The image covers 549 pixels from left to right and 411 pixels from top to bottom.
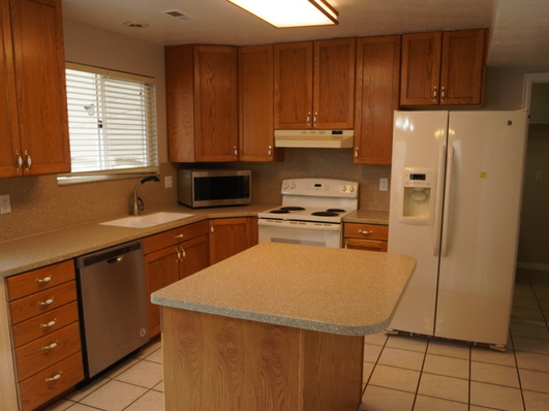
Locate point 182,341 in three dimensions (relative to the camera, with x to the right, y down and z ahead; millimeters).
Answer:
(-372, 552, 1829)

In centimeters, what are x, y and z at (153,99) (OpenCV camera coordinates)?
(-109, -94, 413)

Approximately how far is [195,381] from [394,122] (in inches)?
96.2

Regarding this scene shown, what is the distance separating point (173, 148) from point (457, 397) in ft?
10.1

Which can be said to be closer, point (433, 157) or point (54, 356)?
point (54, 356)

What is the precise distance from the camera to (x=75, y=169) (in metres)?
3.41

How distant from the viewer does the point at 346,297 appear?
68.3 inches

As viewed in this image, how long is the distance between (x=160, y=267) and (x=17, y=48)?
167cm

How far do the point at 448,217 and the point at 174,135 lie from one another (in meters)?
2.50

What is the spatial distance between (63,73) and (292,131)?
194 cm

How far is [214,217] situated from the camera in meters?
3.96

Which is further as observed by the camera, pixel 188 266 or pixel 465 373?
pixel 188 266

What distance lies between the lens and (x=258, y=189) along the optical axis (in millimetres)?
4680

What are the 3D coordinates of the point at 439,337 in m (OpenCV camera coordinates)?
(1.27, 1.01, 3.46)

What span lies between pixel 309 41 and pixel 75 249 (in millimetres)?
2571

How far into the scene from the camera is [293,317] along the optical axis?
1.54 meters

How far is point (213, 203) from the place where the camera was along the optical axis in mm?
4266

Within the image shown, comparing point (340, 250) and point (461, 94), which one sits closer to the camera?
point (340, 250)

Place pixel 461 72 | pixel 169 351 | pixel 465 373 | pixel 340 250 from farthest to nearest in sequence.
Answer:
pixel 461 72 > pixel 465 373 > pixel 340 250 > pixel 169 351

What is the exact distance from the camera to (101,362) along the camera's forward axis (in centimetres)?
287

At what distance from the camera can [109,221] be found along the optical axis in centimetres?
366

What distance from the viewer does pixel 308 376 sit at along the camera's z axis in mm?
1687

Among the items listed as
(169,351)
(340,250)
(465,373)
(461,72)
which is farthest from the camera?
(461,72)
